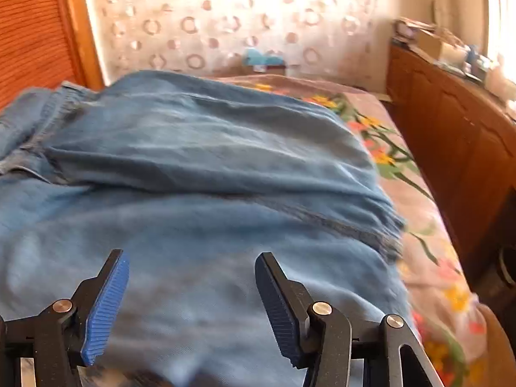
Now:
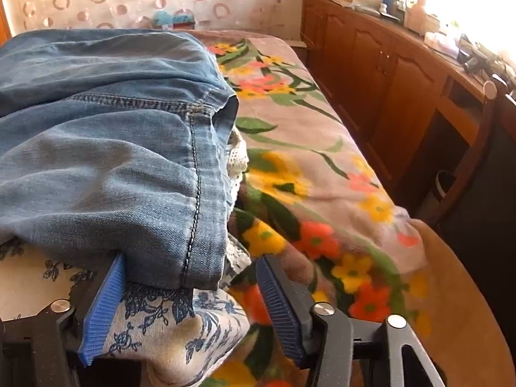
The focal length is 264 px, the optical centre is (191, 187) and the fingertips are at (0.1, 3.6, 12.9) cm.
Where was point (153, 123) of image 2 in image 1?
[360, 262]
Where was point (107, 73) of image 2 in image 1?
[295, 176]
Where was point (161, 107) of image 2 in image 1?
[358, 236]
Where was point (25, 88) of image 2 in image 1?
[190, 168]
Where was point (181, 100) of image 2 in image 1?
[374, 230]
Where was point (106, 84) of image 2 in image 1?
[298, 192]
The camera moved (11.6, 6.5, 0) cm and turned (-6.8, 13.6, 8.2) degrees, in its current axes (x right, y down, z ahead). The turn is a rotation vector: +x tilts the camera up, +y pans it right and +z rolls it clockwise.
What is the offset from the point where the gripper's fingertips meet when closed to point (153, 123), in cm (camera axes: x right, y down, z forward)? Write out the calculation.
Same point in image 1: (360, 262)
Lens distortion: too large to triangulate
Estimated depth: about 18.8 cm
Right of the camera = (x - centre x) * depth / focal length = (153 - 191) * 18.8 / 264 = -2.7 cm
Down from the camera = (y - centre y) * depth / focal length = (123 - 187) * 18.8 / 264 = -4.6 cm
From the fingertips = (right, down, depth) - fingertips = (-2.7, -4.6, 18.8) - (0.1, 3.6, 12.9) = (-2.8, -8.2, 5.9) cm
Between the fingers? no
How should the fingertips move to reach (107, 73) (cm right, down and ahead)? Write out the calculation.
Same point in image 1: (295, 176)
Lens distortion: too large to triangulate
Estimated depth: about 22.9 cm
Right of the camera: about -8.1 cm
Down from the camera: about -10.9 cm
From the fingertips = (right, down, depth) - fingertips = (-8.1, -10.9, 22.9) - (0.1, 3.6, 12.9) = (-8.2, -14.5, 10.0) cm
Between the fingers? no
